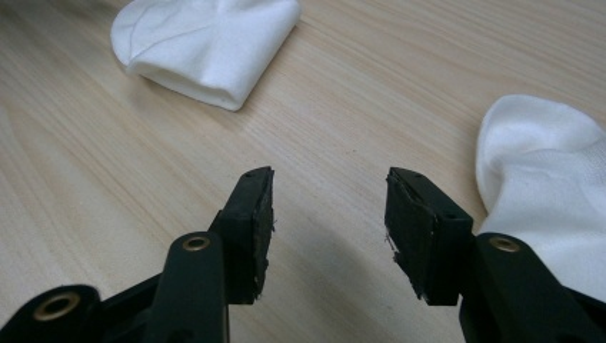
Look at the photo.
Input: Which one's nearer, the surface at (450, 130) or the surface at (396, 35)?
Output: The surface at (450, 130)
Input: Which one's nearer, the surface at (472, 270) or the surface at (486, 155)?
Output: The surface at (472, 270)
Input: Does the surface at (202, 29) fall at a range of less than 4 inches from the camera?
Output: No
